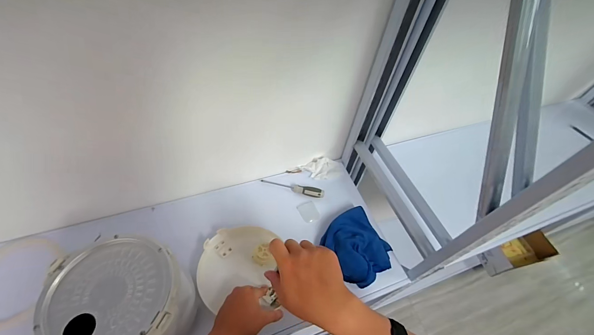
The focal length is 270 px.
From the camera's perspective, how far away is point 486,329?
5.134ft

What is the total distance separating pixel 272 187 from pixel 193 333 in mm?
392

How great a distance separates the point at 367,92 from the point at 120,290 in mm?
647

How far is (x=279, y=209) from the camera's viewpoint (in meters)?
0.757

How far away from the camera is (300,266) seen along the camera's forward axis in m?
0.367

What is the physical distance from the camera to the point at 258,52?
0.679 metres

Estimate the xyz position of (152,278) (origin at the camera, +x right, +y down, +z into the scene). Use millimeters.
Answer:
(-241, 185, 445)

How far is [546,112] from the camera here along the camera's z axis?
133.7cm

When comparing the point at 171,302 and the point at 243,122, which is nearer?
the point at 171,302

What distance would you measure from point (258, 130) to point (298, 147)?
0.133 meters

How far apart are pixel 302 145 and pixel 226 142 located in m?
0.230

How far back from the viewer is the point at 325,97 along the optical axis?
0.732 metres

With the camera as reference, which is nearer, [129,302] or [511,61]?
[511,61]

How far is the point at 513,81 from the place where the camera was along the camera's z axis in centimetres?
36.3

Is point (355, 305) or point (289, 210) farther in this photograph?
point (289, 210)

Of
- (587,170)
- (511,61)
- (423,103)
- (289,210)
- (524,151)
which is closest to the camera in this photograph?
(587,170)

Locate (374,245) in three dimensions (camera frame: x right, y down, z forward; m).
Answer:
(0.199, 0.199, 0.680)

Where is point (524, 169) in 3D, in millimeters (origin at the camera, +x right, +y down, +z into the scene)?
(361, 3, 422)

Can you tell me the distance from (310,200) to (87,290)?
1.724 ft

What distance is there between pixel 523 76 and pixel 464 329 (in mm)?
1714

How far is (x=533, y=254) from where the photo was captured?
1.559 meters

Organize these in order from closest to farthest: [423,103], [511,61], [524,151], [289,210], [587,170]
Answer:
[587,170], [511,61], [524,151], [423,103], [289,210]

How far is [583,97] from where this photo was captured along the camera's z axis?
4.294ft
